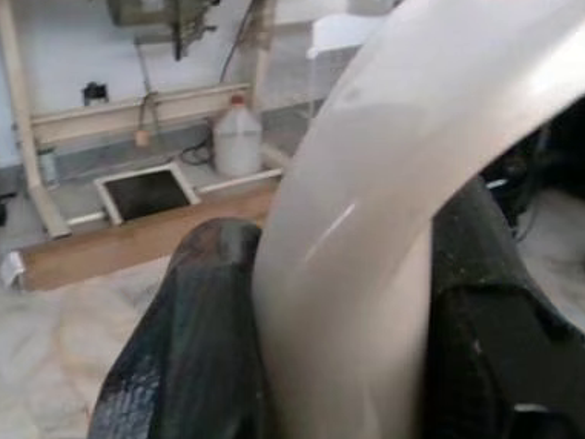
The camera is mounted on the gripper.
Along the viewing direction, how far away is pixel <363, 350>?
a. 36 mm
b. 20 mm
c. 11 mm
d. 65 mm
d.
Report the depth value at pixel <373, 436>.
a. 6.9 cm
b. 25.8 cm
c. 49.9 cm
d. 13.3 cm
a.
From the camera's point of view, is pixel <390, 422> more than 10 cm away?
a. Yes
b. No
b.
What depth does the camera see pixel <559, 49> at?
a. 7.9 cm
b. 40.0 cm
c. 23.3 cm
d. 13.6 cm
a.
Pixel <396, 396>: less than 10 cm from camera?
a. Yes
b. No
a.
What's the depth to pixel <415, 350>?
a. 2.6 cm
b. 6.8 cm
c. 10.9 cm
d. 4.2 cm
b.
